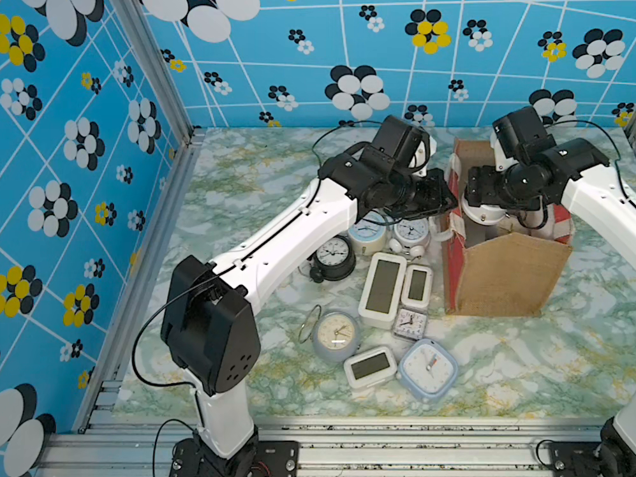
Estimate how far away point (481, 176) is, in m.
0.77
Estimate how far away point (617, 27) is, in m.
1.03
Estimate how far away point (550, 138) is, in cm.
66.2
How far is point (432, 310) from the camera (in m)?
0.92
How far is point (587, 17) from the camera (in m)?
1.02
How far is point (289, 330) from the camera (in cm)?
89.9
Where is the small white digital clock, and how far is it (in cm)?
(416, 293), 91.6 cm
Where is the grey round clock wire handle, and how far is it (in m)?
(334, 334), 0.847 m
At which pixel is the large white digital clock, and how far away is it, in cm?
(380, 303), 89.1 cm
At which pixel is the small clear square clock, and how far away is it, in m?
(409, 324), 0.881 m
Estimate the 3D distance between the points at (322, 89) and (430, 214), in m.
0.57
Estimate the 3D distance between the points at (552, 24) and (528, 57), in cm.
9.2
